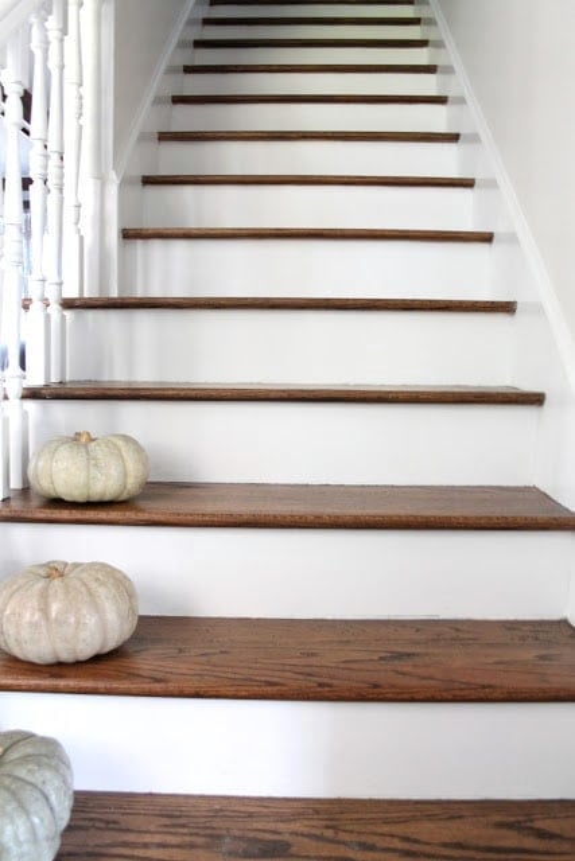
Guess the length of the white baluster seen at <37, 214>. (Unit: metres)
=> approx. 0.75 meters
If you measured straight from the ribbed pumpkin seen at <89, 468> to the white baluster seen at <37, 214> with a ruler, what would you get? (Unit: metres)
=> approx. 0.58 meters
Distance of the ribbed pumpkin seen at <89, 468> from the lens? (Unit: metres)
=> approx. 2.10 meters
